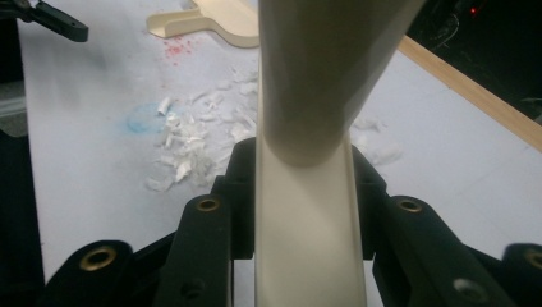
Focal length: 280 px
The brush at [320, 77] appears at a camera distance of 6 cm.
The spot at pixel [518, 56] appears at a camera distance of 141 cm.
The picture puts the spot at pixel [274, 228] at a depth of 7 cm.
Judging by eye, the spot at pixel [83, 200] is 22 cm from the camera.
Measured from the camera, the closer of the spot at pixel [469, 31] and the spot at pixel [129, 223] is the spot at pixel [129, 223].
